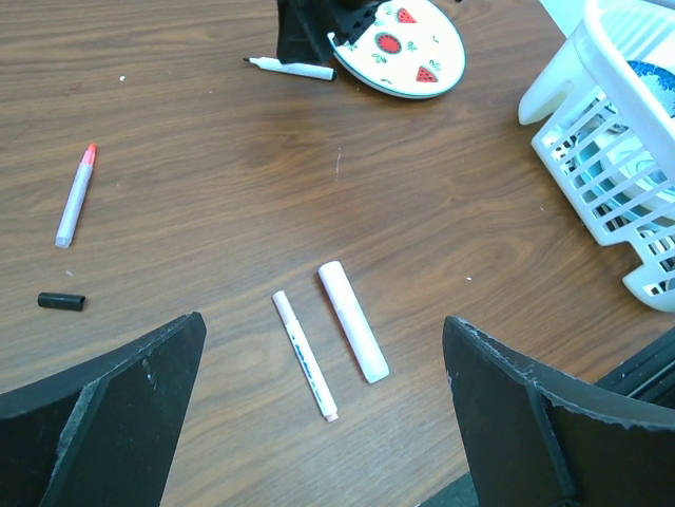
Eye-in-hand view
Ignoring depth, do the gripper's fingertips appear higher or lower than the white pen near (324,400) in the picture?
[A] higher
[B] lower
[A] higher

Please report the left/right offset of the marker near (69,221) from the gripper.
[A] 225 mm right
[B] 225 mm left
[B] 225 mm left

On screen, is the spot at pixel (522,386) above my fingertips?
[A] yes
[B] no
[B] no

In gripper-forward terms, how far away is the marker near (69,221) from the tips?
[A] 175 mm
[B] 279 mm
[A] 175 mm

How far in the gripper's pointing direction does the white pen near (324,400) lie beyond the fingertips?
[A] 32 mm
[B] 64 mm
[B] 64 mm

